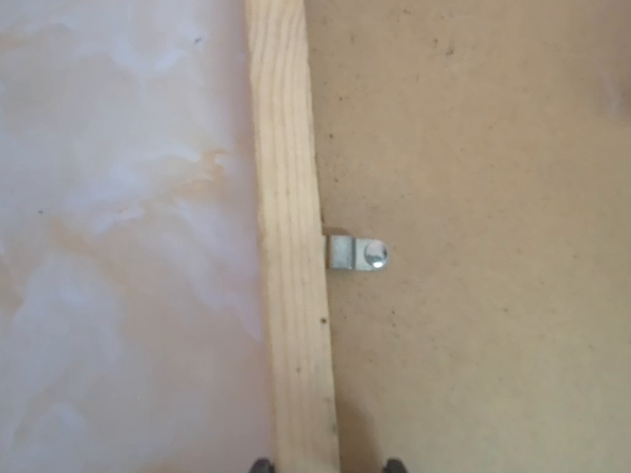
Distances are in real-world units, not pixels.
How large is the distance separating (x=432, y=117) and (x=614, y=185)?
0.06 m

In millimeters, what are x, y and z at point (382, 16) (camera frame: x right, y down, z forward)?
(18, -55, 111)

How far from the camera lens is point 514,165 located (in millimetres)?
112

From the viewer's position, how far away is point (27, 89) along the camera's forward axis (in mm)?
107

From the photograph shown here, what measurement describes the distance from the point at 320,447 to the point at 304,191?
0.05 metres

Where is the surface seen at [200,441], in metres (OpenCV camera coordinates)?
(-0.029, 0.049, 0.104)

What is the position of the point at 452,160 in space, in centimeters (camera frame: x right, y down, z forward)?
(3.7, -1.9, 11.0)

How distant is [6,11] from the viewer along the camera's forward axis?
10.8 cm

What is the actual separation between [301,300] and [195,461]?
50 millimetres

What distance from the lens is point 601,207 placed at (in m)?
0.11

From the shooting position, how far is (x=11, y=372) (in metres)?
0.10

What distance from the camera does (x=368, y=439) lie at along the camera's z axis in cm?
10.0

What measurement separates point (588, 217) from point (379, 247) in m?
0.06

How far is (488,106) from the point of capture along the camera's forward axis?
0.11m

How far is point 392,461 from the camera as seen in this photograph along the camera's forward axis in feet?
0.29

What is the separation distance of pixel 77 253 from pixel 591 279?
0.14 m

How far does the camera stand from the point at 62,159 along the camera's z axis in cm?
10.7
